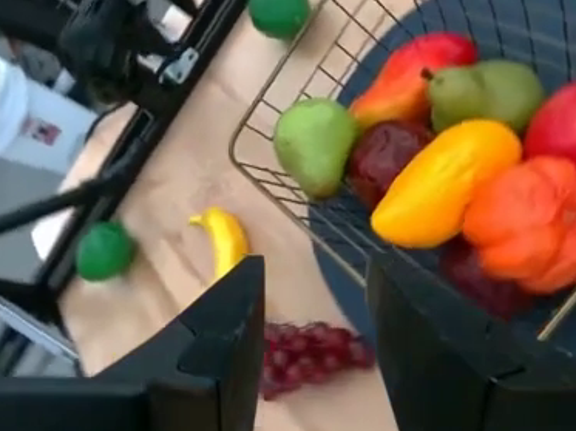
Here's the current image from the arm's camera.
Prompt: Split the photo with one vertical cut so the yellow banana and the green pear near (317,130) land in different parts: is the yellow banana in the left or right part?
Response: Left

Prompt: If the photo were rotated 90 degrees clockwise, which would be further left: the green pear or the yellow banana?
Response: The yellow banana

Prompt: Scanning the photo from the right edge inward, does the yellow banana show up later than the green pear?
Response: Yes

